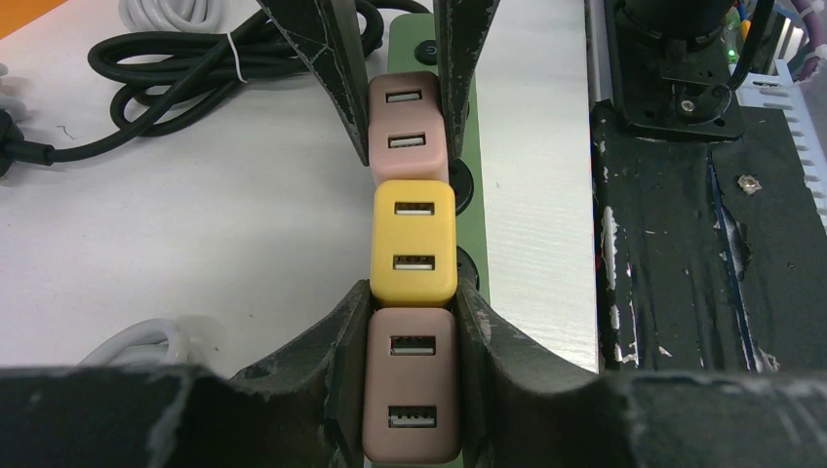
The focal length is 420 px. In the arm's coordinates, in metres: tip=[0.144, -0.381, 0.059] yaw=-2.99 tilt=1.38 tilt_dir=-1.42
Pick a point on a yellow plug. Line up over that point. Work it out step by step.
Yellow plug: pixel (414, 210)
Where the gripper would land: (414, 288)
Error right in the picture ≈ 0.001 m
Error up in the picture ≈ 0.016 m
Picture right, in the arm's axes = (cos(yaw), sin(yaw)) = (cos(-2.99), sin(-2.99)) = (-0.989, -0.151)
Picture up, in the arm's axes = (-sin(yaw), cos(yaw)) = (0.151, -0.989)
Move = error right × picture right + error up × picture up = 0.001 × (-0.989, -0.151) + 0.016 × (0.151, -0.989) = (0.001, -0.016) m
Target = tip + move = (0.144, -0.381) + (0.001, -0.016) = (0.145, -0.397) m
Distance to move = √(0.001² + (-0.016)²) = 0.016 m
Lined up to begin with (within 0.02 m)? 0.016 < 0.02, so yes
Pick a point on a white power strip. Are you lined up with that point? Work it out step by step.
White power strip: pixel (767, 92)
Where the gripper would land: (414, 288)
Error right in the picture ≈ 0.223 m
Error up in the picture ≈ 0.150 m
Picture right, in the arm's axes = (cos(yaw), sin(yaw)) = (cos(-2.99), sin(-2.99)) = (-0.989, -0.151)
Picture up, in the arm's axes = (-sin(yaw), cos(yaw)) = (0.151, -0.989)
Move = error right × picture right + error up × picture up = 0.223 × (-0.989, -0.151) + 0.150 × (0.151, -0.989) = (-0.198, -0.182) m
Target = tip + move = (0.144, -0.381) + (-0.198, -0.182) = (-0.054, -0.563) m
Distance to move = √((-0.198)² + (-0.182)²) = 0.269 m
Lined up (within 0.02 m)? 0.269 ≥ 0.02, so no
